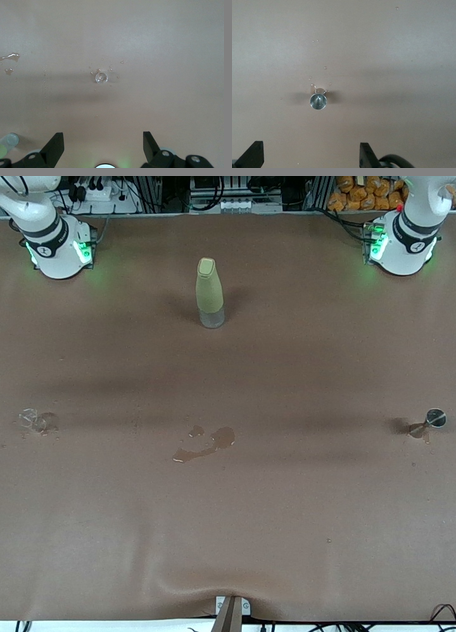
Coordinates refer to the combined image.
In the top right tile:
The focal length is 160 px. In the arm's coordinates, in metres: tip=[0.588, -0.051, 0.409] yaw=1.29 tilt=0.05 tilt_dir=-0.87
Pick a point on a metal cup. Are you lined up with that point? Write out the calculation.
Metal cup: pixel (318, 101)
Spot straight below the gripper: (322, 90)
Error right in the picture ≈ -0.011 m
Error up in the picture ≈ -0.021 m
Picture right, in the arm's axes = (cos(yaw), sin(yaw)) = (cos(1.29), sin(1.29)) = (0.277, 0.961)
Picture up, in the arm's axes = (-sin(yaw), cos(yaw)) = (-0.961, 0.277)
Move = error right · picture right + error up · picture up = -0.011 · (0.277, 0.961) + (-0.021) · (-0.961, 0.277) = (0.017, -0.016) m
New position = tip + move = (0.588, -0.051) + (0.017, -0.016) = (0.605, -0.067) m
Distance to move = √(0.017² + (-0.016)²) = 0.023 m
Lined up (within 0.02 m)? 0.023 ≥ 0.02, so no
